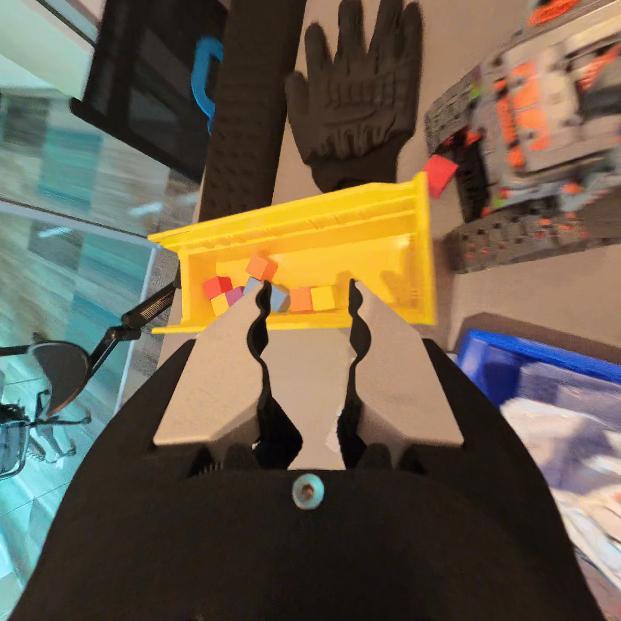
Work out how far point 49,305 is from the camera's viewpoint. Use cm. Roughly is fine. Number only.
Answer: 250
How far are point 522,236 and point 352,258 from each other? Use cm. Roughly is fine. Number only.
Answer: 15
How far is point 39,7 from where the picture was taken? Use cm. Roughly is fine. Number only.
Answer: 119
